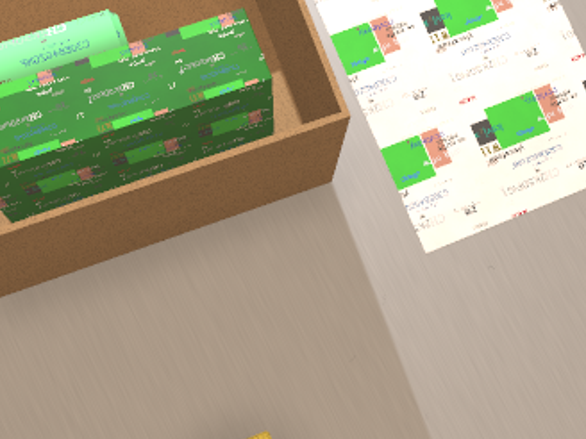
Question: Range to the box located at (117, 116)? In millimetres, please. Just the number.
Answer: 651

Question: Range to pixel (161, 240)? In millimetres, please. Just the number.
Answer: 803

Question: Range to pixel (454, 188)? In millimetres, please. Just the number.
Answer: 827

Question: Range to pixel (199, 211)? In millimetres, please. Just the number.
Answer: 758

